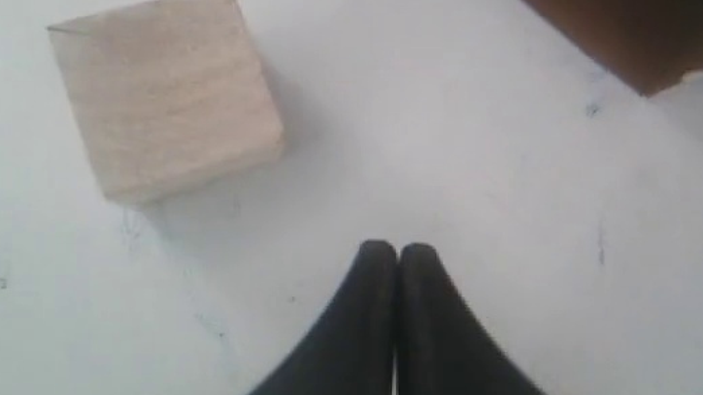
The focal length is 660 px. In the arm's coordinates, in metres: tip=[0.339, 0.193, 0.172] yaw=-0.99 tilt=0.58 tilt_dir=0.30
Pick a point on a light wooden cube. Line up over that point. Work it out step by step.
Light wooden cube: at (167, 90)
Going straight down, the gripper lands at: (317, 266)
Error right in the picture ≈ -0.056 m
Error up in the picture ≈ 0.056 m
Picture right, in the arm's axes = (cos(yaw), sin(yaw)) = (cos(-0.99), sin(-0.99)) = (0.549, -0.836)
Picture up, in the arm's axes = (-sin(yaw), cos(yaw)) = (0.836, 0.549)
Move = error right × picture right + error up × picture up = -0.056 × (0.549, -0.836) + 0.056 × (0.836, 0.549) = (0.016, 0.078) m
Goal = tip + move = (0.339, 0.193) + (0.016, 0.078) = (0.355, 0.271) m
Length of the move = √(0.016² + 0.078²) = 0.080 m
Lined up already (within 0.02 m)? 0.080 ≥ 0.02, so no
